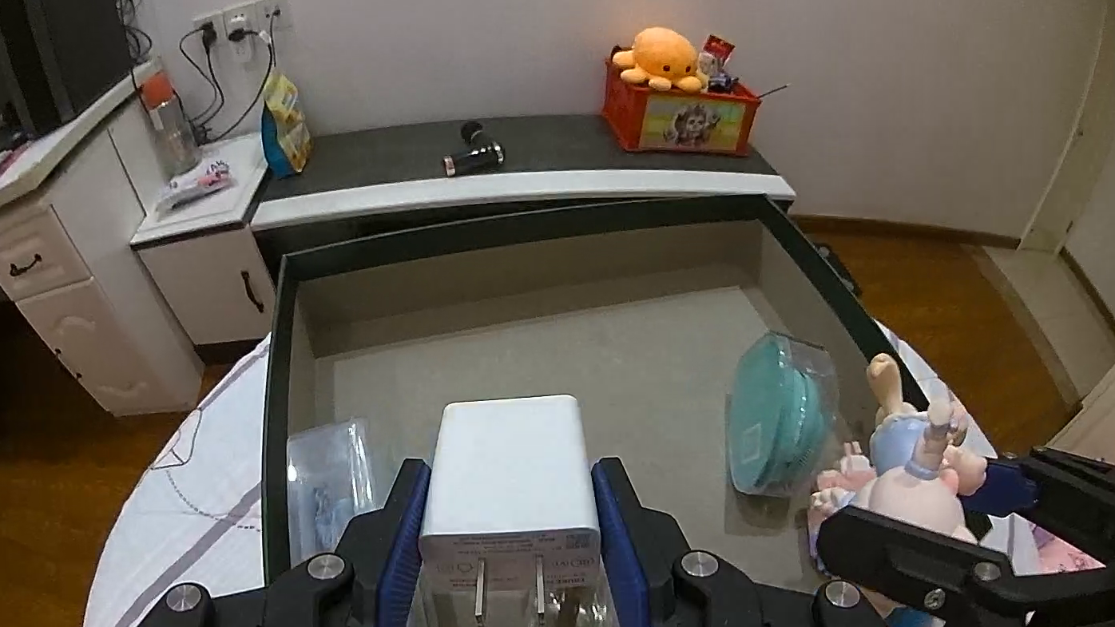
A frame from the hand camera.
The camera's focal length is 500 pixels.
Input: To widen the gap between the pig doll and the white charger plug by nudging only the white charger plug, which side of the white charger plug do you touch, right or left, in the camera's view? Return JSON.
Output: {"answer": "right"}
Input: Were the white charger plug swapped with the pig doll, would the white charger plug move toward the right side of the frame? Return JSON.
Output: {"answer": "yes"}
